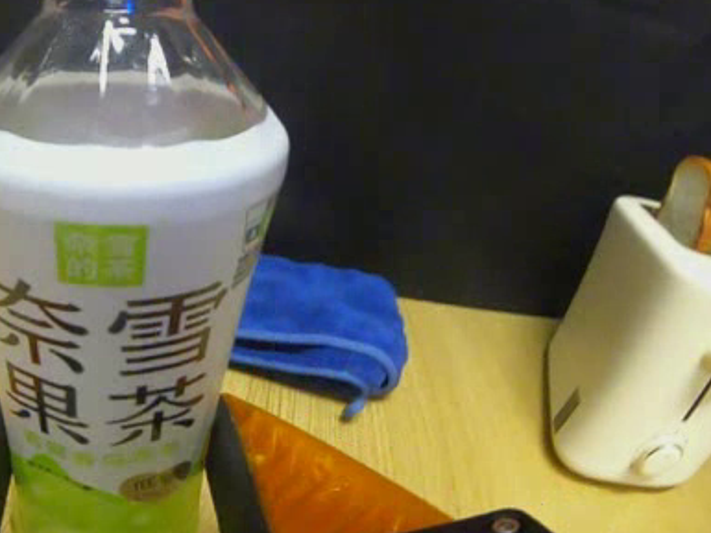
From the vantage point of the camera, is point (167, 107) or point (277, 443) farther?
point (277, 443)

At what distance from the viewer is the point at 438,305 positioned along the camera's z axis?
0.557 m

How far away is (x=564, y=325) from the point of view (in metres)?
0.496

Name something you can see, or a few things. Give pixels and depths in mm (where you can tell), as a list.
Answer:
- cream toaster (669,356)
- folded blue cloth (318,319): 410 mm

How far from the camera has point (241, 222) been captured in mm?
87

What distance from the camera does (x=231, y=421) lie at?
14.1 cm

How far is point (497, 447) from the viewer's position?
1.227 feet

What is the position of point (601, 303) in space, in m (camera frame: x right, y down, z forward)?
(0.186, 0.038, 0.418)

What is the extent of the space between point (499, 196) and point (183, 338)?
0.451m

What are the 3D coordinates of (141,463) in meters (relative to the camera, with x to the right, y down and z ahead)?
(-0.039, 0.047, 0.111)

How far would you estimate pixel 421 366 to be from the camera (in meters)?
0.447

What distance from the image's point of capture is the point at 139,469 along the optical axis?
0.112 m

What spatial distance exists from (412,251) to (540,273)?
129 millimetres

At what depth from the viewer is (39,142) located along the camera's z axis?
69 millimetres

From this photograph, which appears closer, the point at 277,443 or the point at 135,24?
the point at 135,24

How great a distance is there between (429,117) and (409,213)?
92mm

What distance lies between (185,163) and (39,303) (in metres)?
0.034
